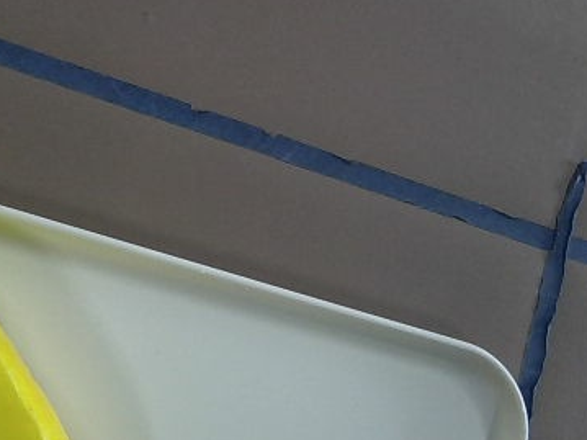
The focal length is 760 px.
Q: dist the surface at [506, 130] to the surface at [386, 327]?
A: Around 10.3 cm
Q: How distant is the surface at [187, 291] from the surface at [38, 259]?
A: Around 5.7 cm
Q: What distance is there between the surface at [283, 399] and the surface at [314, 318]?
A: Around 3.4 cm
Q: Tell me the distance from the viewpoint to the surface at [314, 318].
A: Around 30.2 cm
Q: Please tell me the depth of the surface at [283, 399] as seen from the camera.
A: Around 29.7 cm
